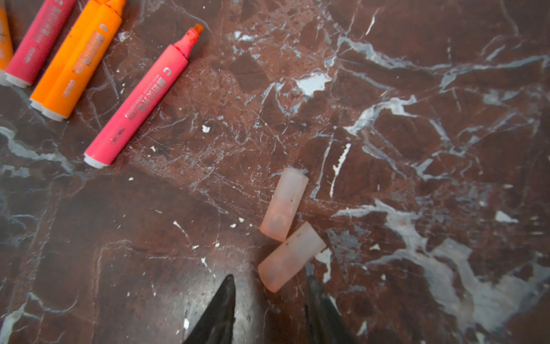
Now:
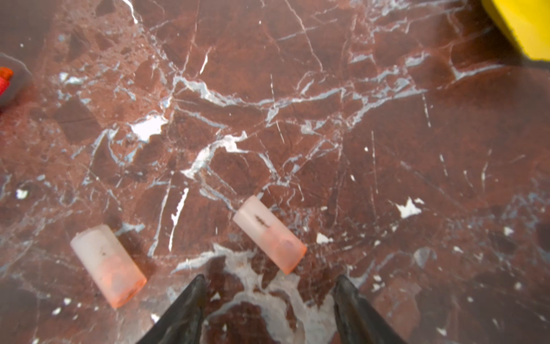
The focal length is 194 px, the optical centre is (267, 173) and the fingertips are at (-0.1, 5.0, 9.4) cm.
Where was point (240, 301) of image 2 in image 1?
[401, 257]
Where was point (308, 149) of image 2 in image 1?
[492, 121]
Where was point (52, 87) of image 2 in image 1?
[228, 43]
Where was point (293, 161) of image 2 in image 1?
[471, 132]
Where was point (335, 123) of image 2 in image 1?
[531, 96]
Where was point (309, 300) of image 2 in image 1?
[482, 275]
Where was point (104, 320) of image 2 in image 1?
[271, 242]
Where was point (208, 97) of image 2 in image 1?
[374, 59]
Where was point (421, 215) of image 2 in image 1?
out of view
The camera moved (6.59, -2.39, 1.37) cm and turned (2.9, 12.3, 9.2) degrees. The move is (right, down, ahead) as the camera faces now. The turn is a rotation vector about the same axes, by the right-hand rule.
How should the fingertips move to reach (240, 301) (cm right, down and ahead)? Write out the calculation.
In image 1: (401, 257)
Lens distortion: small
Without the rotation = (401, 257) rotated by (-2.9, -12.3, -9.2) degrees = (359, 241)
Shift in x = 359 - 240 = 119 px
Pixels from centre = 359 - 267 = 92 px
Depth = (focal length * move right - pixels from centre * move ahead) / shift = (194 * 6.59 - 92 * 1.37) / 119 = (1278.46 - 126.04) / 119 = 1152.42 / 119 = 9.7 cm
Right of the camera ~ -1.4 cm
Down from the camera ~ 6.0 cm
From the fingertips = (right, down, depth) - fingertips = (-1.4, 6.0, 9.7) - (-0.1, 5.0, 9.4) = (-1.3, 1.0, 0.3) cm
Between the fingers? yes
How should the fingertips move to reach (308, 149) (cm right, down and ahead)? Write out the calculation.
In image 1: (492, 121)
Lens distortion: small
Without the rotation = (492, 121) rotated by (-2.9, -12.3, -9.2) degrees = (403, 114)
Shift in x = 403 - 308 = 95 px
Pixels from centre = 403 - 267 = 136 px
Depth = (focal length * move right - pixels from centre * move ahead) / shift = (194 * 6.59 - 136 * 1.37) / 95 = (1278.46 - 186.32) / 95 = 1092.14 / 95 = 11.5 cm
Right of the camera = (x - centre x) * depth / focal length = (308 - 267) * 11.5 / 194 = 2.4 cm
Down from the camera = (y - centre y) * depth / focal length = (149 - 173) * 11.5 / 194 = -1.4 cm
From the fingertips = (right, down, depth) - fingertips = (2.4, -1.4, 11.5) - (-0.1, 5.0, 9.4) = (2.5, -6.4, 2.1) cm
Between the fingers? no
